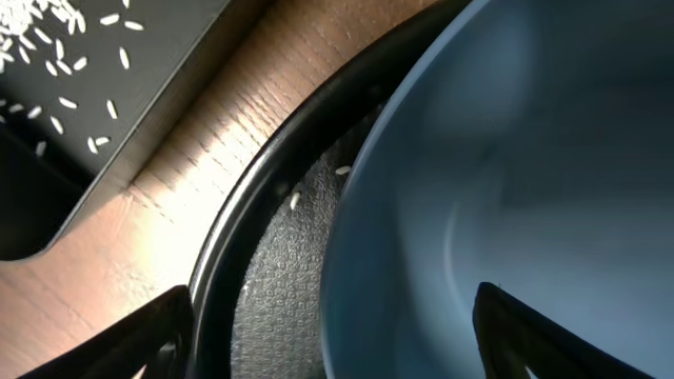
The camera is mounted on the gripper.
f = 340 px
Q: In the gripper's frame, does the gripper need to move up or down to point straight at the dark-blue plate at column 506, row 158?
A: up
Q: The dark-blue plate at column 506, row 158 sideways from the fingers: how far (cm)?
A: right: 5.6 cm
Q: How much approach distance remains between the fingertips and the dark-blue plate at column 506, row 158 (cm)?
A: 3.4 cm
